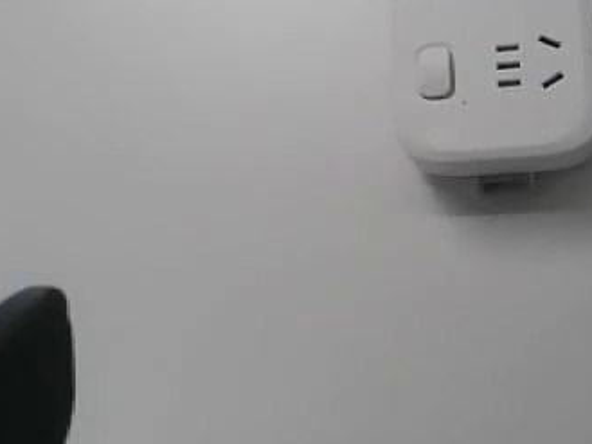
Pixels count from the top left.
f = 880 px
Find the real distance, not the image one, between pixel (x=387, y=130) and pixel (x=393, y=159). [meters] 0.01 m.
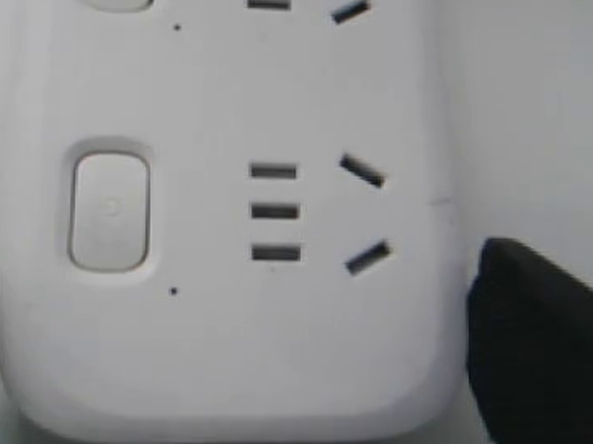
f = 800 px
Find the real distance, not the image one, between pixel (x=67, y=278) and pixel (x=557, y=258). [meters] 0.10 m.
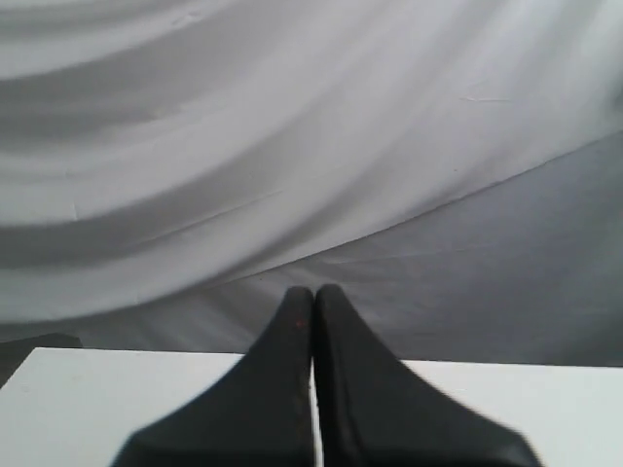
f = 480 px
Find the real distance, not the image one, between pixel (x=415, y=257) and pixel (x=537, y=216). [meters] 0.30 m.
